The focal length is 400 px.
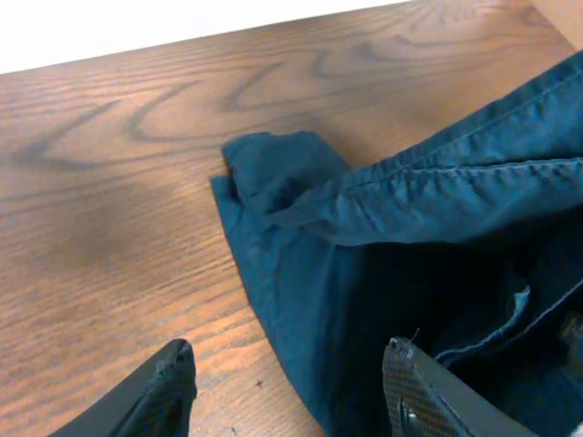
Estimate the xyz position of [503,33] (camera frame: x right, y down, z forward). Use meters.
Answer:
(0.368, -0.322, 0.679)

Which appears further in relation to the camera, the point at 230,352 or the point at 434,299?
the point at 434,299

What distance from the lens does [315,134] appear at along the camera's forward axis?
43.3 cm

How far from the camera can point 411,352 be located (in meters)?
0.081

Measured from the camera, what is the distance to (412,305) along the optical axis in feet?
1.156

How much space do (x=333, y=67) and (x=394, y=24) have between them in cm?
16.3

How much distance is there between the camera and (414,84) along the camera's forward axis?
1.790 feet

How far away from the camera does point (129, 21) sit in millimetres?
403

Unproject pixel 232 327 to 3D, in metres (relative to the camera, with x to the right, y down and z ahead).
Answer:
(-0.049, 0.091, 0.331)

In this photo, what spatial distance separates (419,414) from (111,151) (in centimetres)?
37.0

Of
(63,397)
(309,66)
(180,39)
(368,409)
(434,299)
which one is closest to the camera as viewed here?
(63,397)

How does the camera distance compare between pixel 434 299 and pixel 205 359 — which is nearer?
pixel 205 359

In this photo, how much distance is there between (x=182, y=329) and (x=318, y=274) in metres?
0.125

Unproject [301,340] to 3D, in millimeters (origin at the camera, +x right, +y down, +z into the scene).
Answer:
(9, 103, 334)

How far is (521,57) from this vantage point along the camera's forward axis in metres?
0.661

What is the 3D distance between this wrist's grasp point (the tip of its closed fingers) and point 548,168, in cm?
16.1

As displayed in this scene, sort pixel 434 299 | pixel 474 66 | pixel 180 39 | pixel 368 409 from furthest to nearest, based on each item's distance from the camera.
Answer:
1. pixel 474 66
2. pixel 180 39
3. pixel 434 299
4. pixel 368 409

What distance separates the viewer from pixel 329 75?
1.652 ft

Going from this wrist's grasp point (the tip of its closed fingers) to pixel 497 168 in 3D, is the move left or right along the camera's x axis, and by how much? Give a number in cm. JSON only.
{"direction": "right", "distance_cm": 10.1}

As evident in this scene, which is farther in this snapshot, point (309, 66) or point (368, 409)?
point (309, 66)

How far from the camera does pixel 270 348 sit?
331 millimetres

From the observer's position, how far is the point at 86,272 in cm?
31.7

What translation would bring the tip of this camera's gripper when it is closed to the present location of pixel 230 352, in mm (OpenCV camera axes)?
(-49, 76, 226)

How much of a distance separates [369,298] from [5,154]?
34.4 cm

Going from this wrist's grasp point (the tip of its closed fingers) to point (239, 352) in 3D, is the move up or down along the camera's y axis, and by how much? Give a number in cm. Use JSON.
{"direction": "down", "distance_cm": 7.6}

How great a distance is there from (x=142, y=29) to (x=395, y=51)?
344 millimetres

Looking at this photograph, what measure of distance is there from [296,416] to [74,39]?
0.408 meters
